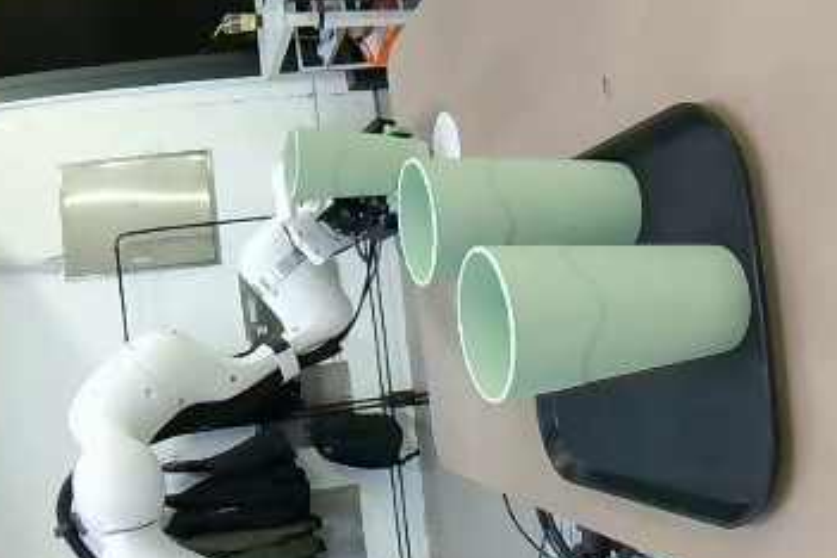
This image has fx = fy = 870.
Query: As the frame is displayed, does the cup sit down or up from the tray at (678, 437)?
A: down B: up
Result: B
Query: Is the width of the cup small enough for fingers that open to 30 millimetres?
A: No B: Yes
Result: A
